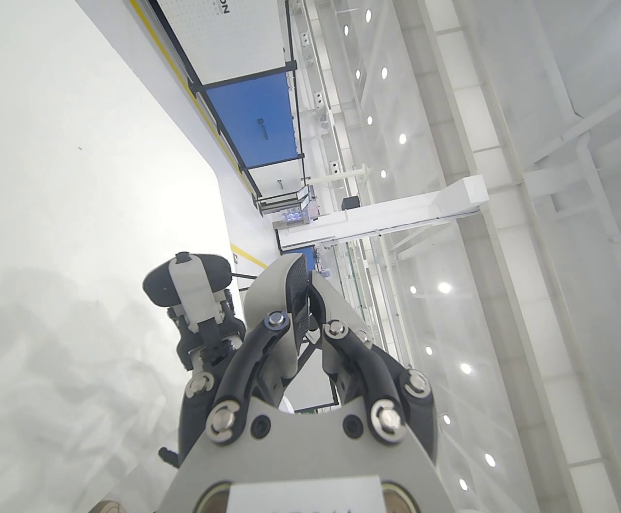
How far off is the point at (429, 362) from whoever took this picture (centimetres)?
About 419.6 centimetres.

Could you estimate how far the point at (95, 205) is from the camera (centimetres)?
25.6 centimetres from the camera.

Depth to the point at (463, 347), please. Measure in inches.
It's 133.1 inches away.

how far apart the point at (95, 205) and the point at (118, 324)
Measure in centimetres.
Roughly 14.2 centimetres.

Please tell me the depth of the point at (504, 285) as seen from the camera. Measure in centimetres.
Roughly 270.2 centimetres from the viewpoint.

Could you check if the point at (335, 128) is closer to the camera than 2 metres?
Nope.

